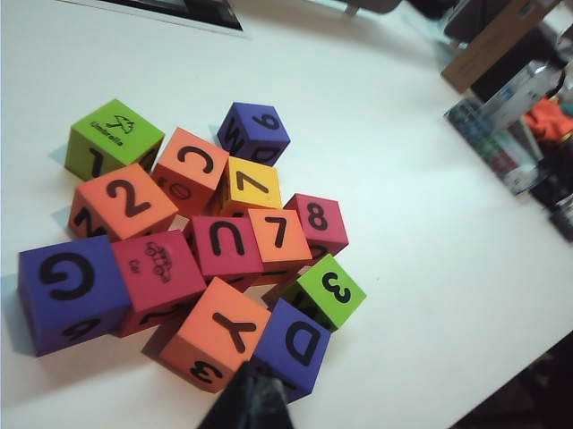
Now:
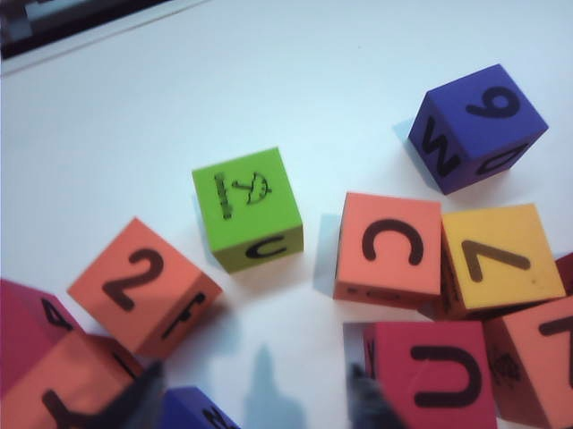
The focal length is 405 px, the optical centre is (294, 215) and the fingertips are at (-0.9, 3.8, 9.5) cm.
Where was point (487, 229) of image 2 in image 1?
[251, 170]
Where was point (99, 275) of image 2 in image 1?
out of view
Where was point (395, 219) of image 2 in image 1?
[201, 149]
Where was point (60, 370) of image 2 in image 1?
out of view
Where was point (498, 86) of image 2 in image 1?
[270, 114]
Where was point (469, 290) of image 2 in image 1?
[234, 192]
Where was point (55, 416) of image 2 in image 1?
out of view
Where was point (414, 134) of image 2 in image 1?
[220, 132]
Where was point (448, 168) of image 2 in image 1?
[237, 148]
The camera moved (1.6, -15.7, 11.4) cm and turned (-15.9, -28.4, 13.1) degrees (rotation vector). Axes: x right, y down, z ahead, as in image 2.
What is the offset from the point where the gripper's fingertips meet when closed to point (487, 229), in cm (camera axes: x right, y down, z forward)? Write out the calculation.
Match in image 1: (251, 170)
Lens distortion: small
Corrected for the turn = (251, 170) rotated by (15.9, 28.4, -13.1) degrees = (439, 28)
Disparity in y = 28 - 229 = -201 px
Pixels from centre = 28 - 215 = -187 px
Depth = (focal length * move down - pixels from centre * move ahead) / disparity = (405 * (-15.7) - (-187) * 11.4) / (-201) = (-6358.5 - (-2131.8)) / (-201) = -4226.7 / (-201) = 21.0 cm
Right of the camera = (x - centre x) * depth / focal length = (487 - 294) * 21.0 / 405 = 10.0 cm
Down from the camera = (y - centre y) * depth / focal length = (229 - 215) * 21.0 / 405 = 0.7 cm
Offset = (right, down, depth) - fingertips = (10.0, 0.7, 21.0) - (-0.9, 3.8, 9.5) = (10.9, -3.1, 11.5) cm
Would closing now pinch that exact spot? no
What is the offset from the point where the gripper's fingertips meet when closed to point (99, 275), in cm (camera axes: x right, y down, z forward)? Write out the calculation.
Match in image 1: out of view, so can't triangulate
Depth by eye: about 21.0 cm
Right of the camera = (x - centre x) * depth / focal length = (99 - 294) * 21.0 / 405 = -10.1 cm
Down from the camera = (y - centre y) * depth / focal length = (275 - 215) * 21.0 / 405 = 3.1 cm
Offset = (right, down, depth) - fingertips = (-10.1, 3.1, 21.0) - (-0.9, 3.8, 9.5) = (-9.2, -0.7, 11.5) cm
Would closing now pinch that exact spot? no
